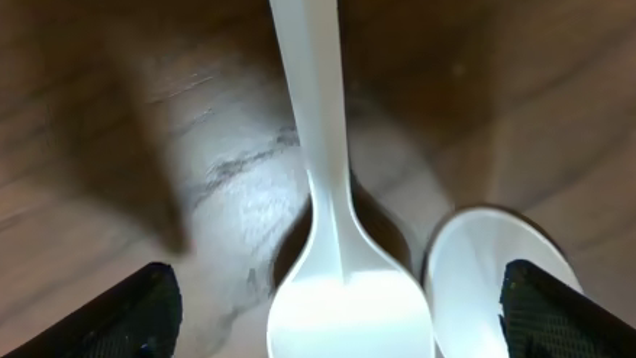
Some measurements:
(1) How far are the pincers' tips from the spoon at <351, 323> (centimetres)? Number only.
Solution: 2.1
